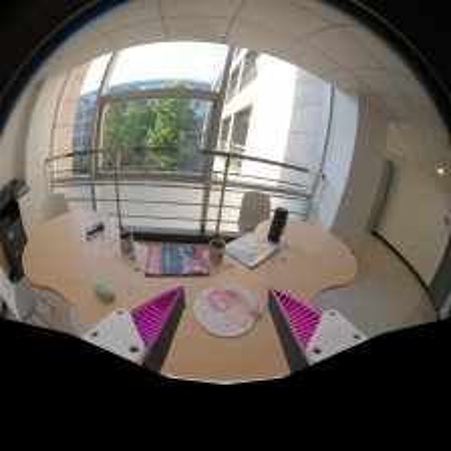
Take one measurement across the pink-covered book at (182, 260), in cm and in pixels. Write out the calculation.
Physical size ≈ 27.3 cm
Opposite edges: (147, 260), (206, 260)
Apparent size = 206 - 147 = 59 px
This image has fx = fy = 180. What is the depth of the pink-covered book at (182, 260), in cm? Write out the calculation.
Distance from the camera = focal length · physical size / apparent size = 180 · 27.3 / 59 = 83.3 cm
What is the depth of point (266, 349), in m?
0.446
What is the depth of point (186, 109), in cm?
164.7
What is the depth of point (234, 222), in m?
2.275
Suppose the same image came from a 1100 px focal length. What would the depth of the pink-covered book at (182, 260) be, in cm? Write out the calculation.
Distance from the camera = focal length · physical size / apparent size = 1100 · 27.3 / 59 = 509.0 cm
